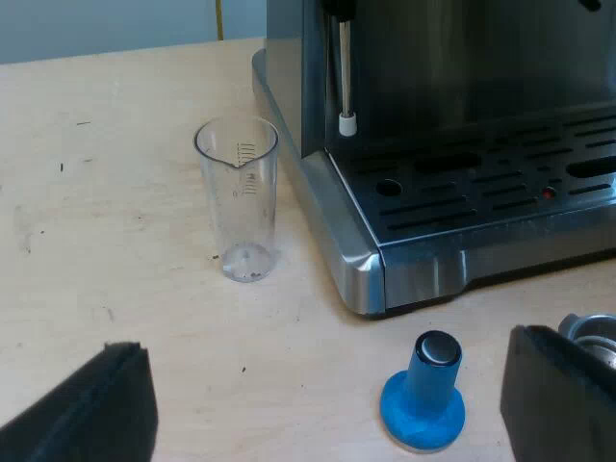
Is the camera more than 16 centimeters away from the blue tamper near (423,395)?
A. No B. Yes
Answer: B.
I'm wondering how far the boxy stainless-steel espresso machine near (371,255) is from the blue tamper near (423,395).
A. 6.6 centimeters B. 4.5 centimeters C. 9.7 centimeters
Answer: C.
How far does the boxy stainless-steel espresso machine near (371,255) lie from the point of view of this shot?
A. 73.2 centimeters B. 37.5 centimeters
Answer: B.
Can you tell how far the pale wooden table near (115,240) is from the camera?
A. 170.0 centimeters B. 326.9 centimeters C. 88.4 centimeters D. 46.0 centimeters
Answer: D.
How far does the camera sit from the point at (257,275)?
A. 188.5 centimeters B. 20.6 centimeters C. 43.1 centimeters D. 90.1 centimeters
Answer: C.
